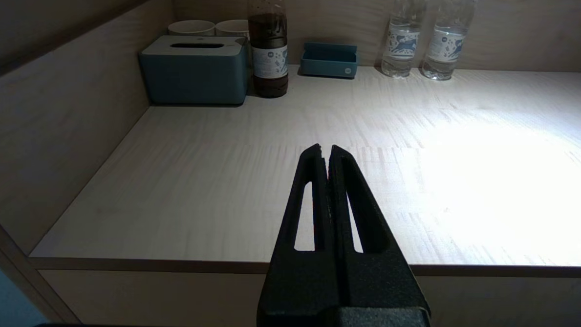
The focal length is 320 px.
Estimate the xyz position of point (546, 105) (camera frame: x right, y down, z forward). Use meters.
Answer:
(0.480, -0.108, 0.581)

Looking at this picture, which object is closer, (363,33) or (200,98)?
(200,98)

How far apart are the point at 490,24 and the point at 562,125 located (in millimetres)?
267

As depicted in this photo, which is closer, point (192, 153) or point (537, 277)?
point (537, 277)

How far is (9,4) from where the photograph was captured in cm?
30.5

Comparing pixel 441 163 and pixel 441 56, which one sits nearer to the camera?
pixel 441 163

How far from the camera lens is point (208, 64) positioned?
51.5cm

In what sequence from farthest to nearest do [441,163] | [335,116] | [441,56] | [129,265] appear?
[441,56], [335,116], [441,163], [129,265]

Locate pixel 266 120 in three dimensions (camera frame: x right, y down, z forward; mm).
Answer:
(-39, -71, 526)

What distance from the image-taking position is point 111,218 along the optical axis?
35.2 centimetres

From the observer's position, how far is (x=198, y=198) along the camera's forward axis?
38.0 centimetres

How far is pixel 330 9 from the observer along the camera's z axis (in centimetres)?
65.3

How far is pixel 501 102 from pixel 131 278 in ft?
2.181

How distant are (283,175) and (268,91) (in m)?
0.227

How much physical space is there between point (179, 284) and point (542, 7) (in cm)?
83.0

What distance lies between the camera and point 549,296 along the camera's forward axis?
0.340m

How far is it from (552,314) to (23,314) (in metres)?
0.611

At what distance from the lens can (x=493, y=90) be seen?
63.4cm

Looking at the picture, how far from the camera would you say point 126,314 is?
0.372 m

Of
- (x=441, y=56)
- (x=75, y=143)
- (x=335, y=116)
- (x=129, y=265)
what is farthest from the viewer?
(x=441, y=56)

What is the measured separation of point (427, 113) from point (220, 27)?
435 millimetres

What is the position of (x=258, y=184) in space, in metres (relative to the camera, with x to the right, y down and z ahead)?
(-0.040, 0.026, 0.398)

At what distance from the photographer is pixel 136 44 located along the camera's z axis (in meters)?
0.511
